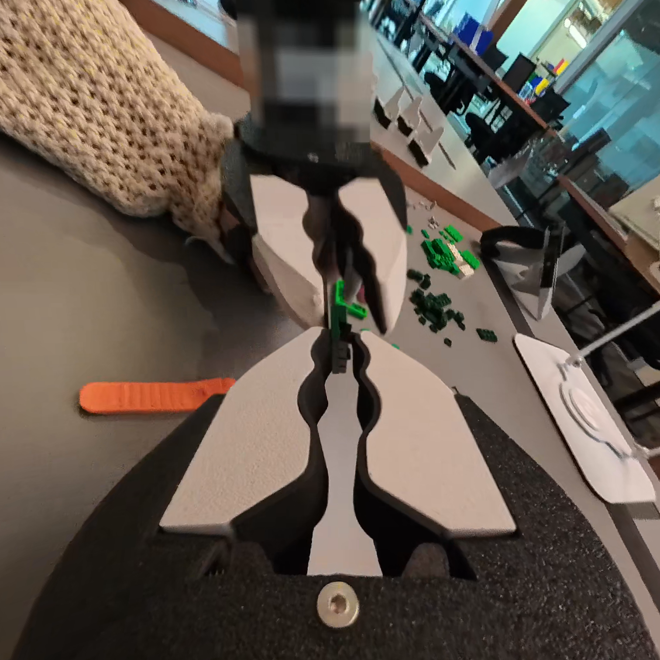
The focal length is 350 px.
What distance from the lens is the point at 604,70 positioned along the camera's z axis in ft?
14.608

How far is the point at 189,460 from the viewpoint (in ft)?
0.243

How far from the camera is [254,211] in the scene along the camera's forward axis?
0.547ft

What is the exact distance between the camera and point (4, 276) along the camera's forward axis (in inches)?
7.28

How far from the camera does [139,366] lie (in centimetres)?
19.0

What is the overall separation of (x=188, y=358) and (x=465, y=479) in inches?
7.01

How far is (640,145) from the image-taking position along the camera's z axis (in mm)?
3905

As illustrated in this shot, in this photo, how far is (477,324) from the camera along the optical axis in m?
0.439

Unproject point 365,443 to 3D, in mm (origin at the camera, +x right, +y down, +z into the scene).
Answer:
(8, 26, 78)

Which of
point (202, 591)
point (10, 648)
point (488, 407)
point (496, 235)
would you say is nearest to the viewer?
point (202, 591)

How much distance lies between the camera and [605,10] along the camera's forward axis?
462.2 cm

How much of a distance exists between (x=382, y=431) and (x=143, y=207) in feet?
0.804

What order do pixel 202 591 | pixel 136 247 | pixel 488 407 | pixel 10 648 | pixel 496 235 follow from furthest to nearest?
pixel 496 235
pixel 488 407
pixel 136 247
pixel 10 648
pixel 202 591

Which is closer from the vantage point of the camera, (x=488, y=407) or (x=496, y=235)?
(x=488, y=407)

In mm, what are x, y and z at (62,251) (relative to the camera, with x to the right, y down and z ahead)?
(-152, -43, 211)

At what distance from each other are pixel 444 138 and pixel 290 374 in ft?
3.203

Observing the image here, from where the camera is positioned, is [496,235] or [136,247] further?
[496,235]

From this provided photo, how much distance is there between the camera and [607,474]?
37.4 centimetres

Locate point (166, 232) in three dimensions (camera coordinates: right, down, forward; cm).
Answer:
(-11.6, -6.7, 26.3)

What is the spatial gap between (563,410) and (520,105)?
310.1 cm

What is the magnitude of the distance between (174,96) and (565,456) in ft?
1.558

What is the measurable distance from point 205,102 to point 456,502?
47.7cm

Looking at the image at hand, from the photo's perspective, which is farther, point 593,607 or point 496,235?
point 496,235
